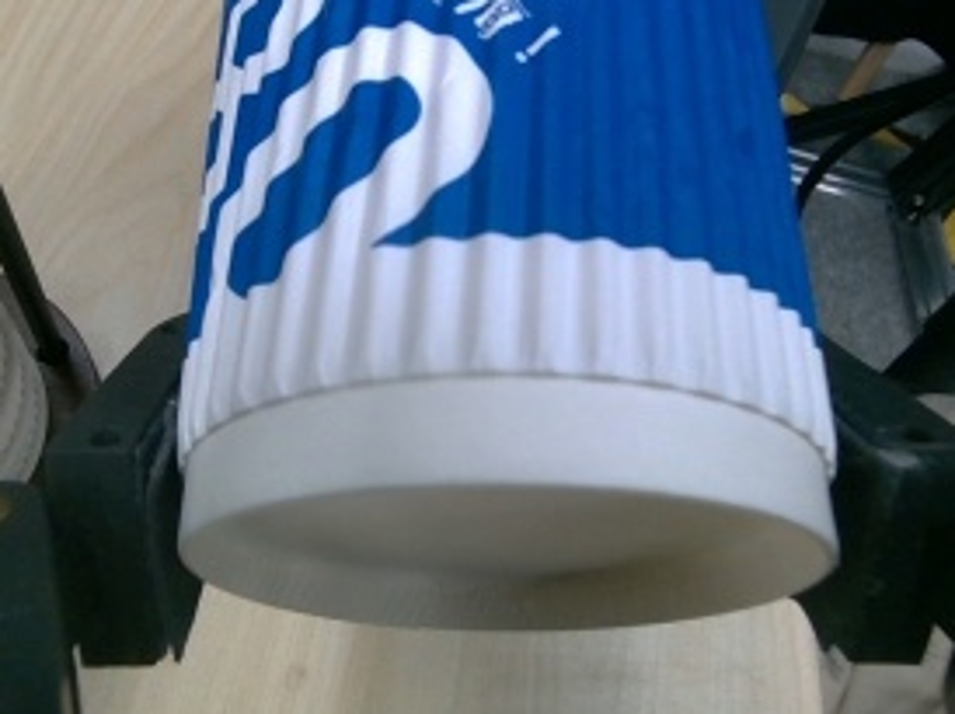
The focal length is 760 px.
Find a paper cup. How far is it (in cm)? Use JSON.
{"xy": [507, 419], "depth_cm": 5.2}
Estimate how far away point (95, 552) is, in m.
0.07
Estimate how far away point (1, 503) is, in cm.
6.6
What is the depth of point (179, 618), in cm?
7.7
